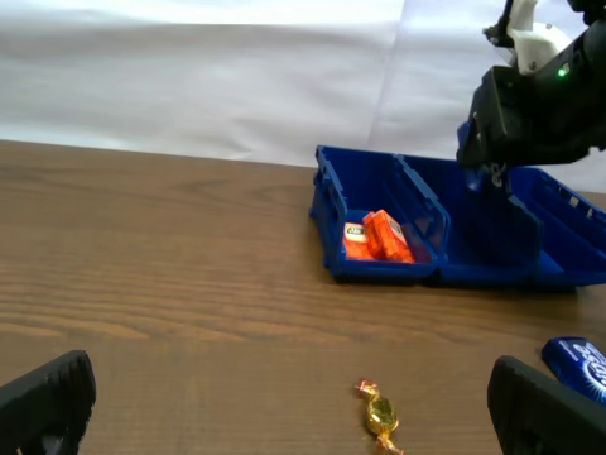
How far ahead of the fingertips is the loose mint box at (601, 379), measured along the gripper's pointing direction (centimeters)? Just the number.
16.3
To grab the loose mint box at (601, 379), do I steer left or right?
right
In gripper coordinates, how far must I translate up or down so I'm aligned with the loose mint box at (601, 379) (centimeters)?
16.0 down
